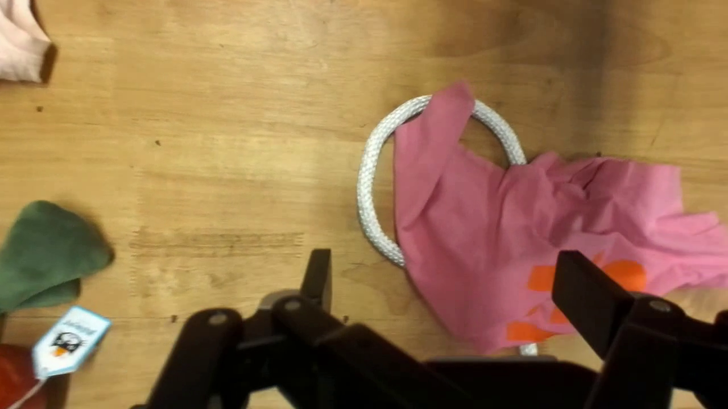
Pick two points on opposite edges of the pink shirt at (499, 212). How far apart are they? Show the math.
Actual size ≈ 25.8 cm
Opposite edges: (376, 248), (662, 165)
Apparent size = √((662 - 376)² + (248 - 165)²) = 298 px
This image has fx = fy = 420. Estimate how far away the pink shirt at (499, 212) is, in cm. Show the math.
Distance from the camera = focal length × actual size / apparent size = 420 × 25.8 / 298 = 36.4 cm
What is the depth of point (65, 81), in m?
0.333
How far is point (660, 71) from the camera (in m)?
0.381
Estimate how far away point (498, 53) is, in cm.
36.6
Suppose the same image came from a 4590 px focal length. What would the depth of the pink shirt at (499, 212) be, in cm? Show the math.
Distance from the camera = focal length × actual size / apparent size = 4590 × 25.8 / 298 = 397.4 cm
